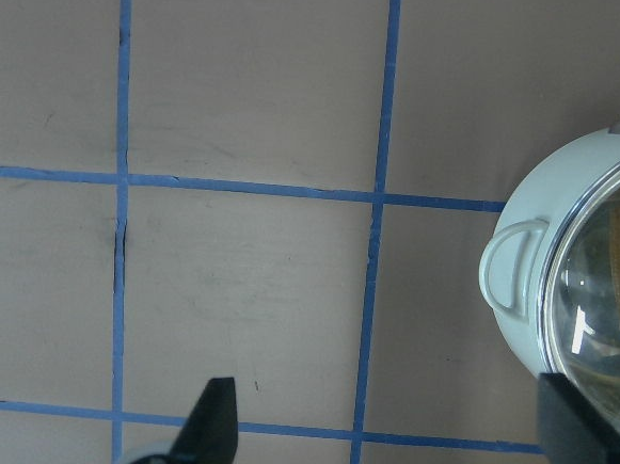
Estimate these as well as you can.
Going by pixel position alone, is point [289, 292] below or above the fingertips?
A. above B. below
A
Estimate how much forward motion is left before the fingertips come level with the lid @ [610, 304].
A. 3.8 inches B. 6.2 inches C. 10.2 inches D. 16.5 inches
C
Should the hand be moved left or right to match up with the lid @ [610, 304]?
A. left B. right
B
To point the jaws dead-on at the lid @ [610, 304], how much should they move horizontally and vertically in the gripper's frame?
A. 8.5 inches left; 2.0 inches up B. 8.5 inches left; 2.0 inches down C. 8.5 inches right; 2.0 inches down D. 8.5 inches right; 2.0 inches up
C
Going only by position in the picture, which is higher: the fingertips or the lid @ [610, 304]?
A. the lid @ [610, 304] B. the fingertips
A
